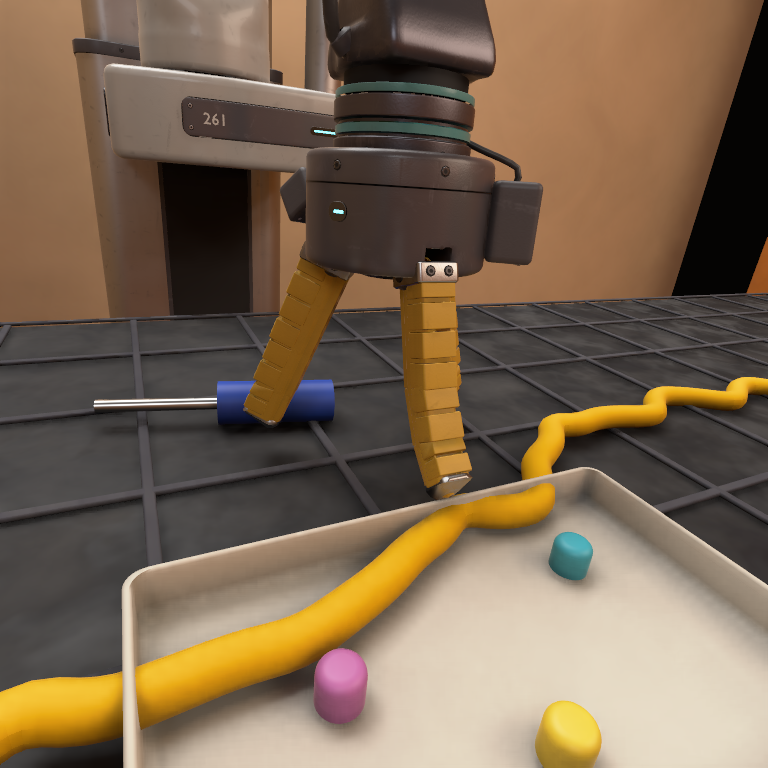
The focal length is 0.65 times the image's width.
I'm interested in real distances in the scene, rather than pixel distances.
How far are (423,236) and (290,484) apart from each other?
14.7 cm

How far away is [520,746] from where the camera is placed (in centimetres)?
14.9

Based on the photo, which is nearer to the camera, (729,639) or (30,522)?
(729,639)

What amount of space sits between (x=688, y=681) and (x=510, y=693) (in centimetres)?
6.4

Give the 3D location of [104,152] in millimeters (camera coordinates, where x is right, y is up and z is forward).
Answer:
(-380, 315, 690)

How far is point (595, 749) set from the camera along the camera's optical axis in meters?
0.137

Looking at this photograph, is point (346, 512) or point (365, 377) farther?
point (365, 377)

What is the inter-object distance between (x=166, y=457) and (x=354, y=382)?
0.506ft

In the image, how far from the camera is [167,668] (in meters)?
0.144

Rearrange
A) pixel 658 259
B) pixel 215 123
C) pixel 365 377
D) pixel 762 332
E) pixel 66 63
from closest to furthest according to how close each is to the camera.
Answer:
pixel 365 377
pixel 215 123
pixel 762 332
pixel 66 63
pixel 658 259

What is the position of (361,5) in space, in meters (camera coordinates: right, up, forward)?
(-0.009, 0.150, 0.202)

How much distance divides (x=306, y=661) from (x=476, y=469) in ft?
0.549

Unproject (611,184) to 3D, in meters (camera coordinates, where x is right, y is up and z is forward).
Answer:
(0.794, 0.696, 1.770)

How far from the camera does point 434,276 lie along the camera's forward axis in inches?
8.45

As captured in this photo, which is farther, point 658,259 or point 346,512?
point 658,259

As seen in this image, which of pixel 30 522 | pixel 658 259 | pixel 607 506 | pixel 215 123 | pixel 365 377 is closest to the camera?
pixel 30 522

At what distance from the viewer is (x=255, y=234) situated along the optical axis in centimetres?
81.4

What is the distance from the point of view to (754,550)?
0.254 metres

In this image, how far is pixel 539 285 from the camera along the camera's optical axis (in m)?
1.809

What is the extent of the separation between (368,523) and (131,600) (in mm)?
89

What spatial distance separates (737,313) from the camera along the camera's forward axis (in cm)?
75.7

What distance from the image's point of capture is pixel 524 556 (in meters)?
0.224

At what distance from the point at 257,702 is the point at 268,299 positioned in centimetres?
76.7
